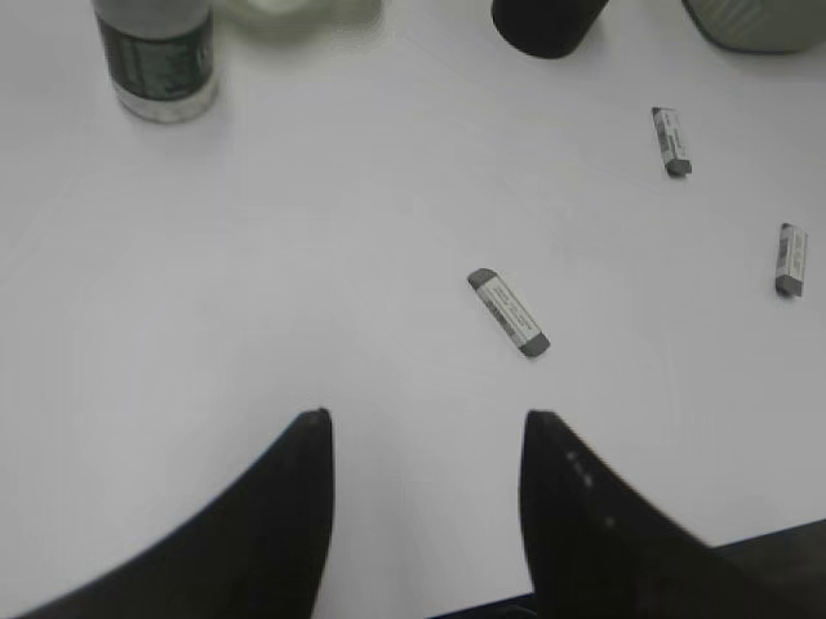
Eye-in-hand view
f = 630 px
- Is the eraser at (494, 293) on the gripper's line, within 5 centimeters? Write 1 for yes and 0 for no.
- 0
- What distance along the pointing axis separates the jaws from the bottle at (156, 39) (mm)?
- around 247 millimeters
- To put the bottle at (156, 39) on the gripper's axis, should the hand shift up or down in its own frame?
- up
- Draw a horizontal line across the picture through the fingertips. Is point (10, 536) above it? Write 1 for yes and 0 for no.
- 0
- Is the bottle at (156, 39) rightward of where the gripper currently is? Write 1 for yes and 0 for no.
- 0
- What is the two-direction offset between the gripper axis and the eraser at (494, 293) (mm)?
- right: 47 millimeters / down: 71 millimeters
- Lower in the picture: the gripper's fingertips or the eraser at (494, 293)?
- the gripper's fingertips
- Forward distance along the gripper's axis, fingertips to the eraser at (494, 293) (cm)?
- around 26.4 centimeters
